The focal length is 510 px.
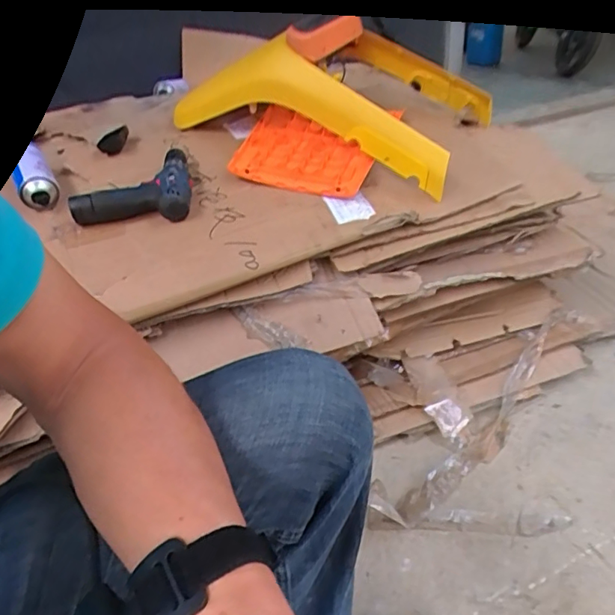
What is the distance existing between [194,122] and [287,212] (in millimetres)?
397

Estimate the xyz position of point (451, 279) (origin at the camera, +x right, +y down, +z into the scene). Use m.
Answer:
(0.253, -0.049, 0.898)

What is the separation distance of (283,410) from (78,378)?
0.400 feet

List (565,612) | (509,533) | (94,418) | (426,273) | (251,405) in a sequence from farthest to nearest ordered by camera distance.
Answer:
1. (426,273)
2. (509,533)
3. (565,612)
4. (251,405)
5. (94,418)

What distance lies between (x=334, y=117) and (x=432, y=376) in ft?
1.64

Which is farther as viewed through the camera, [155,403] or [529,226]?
[529,226]

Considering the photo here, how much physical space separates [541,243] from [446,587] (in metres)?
0.62

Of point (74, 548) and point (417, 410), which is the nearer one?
point (74, 548)

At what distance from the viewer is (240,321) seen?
2.638 feet

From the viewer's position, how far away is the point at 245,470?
319 mm

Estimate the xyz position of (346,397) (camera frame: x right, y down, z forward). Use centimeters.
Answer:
(2.6, 6.2, 35.0)

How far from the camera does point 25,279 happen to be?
265mm

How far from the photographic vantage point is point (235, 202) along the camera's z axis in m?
0.88

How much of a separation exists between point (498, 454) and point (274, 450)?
648 mm

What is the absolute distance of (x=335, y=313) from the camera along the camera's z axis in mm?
815

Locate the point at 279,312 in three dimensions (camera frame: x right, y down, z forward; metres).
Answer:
(-0.045, 0.008, 0.819)

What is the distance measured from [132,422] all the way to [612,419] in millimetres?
858

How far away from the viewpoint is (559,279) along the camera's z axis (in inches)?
44.13

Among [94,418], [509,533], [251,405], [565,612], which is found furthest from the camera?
[509,533]

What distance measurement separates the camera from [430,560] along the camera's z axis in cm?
71.1

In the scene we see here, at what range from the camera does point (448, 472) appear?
80.5cm

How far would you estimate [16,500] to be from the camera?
34.1 cm
